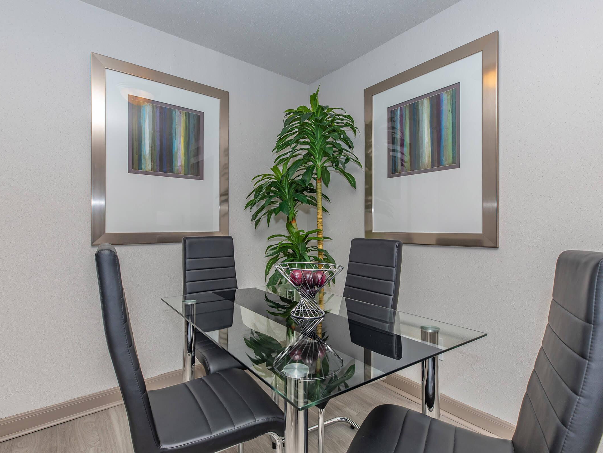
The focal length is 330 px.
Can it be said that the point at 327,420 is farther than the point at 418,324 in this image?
Yes

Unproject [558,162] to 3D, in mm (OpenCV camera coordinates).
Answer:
(1365, -338, 1769)

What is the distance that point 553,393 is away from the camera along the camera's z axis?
80cm

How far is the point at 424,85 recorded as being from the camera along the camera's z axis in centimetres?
238

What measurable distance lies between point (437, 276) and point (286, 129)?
1657 mm

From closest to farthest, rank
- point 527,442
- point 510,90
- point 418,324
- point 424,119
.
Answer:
point 527,442
point 418,324
point 510,90
point 424,119

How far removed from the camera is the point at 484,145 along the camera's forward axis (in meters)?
2.05

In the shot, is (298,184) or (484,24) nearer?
(484,24)

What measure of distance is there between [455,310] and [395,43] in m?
2.05

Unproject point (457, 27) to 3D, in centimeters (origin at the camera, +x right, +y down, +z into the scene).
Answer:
(104, -133, 220)

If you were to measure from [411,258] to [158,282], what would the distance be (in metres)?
1.93

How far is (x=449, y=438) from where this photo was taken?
1.11m

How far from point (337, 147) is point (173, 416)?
2.15 metres

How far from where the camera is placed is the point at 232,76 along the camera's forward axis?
2875 mm

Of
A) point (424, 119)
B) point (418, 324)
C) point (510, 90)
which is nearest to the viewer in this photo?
point (418, 324)

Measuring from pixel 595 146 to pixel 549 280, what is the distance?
71 cm

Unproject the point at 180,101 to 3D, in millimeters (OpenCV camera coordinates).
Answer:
(-960, -987, 2570)

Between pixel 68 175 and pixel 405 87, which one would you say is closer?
pixel 68 175

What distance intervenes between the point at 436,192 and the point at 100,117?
7.80 ft

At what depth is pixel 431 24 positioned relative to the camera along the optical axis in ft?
7.69

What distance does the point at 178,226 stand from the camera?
2.57 meters

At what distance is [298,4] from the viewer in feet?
7.18

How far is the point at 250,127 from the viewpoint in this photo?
9.82ft
